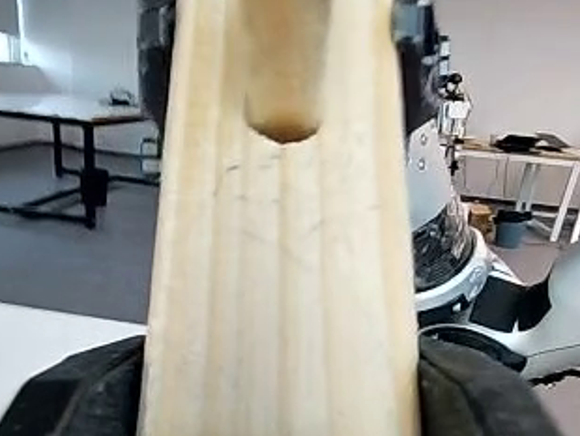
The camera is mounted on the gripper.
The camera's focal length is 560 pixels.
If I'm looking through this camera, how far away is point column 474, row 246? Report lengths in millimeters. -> About 357 millimetres.
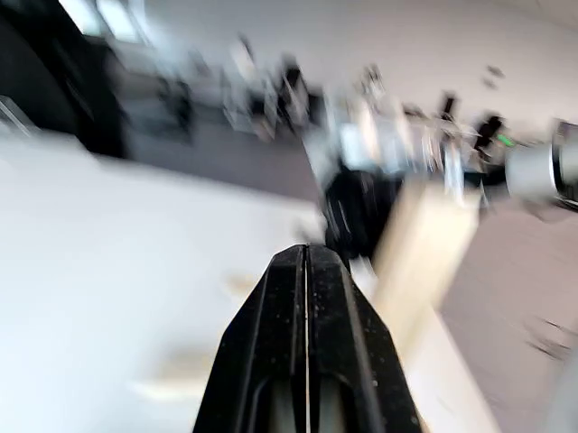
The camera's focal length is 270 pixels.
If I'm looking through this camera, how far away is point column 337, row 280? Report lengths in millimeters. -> About 68 millimetres.
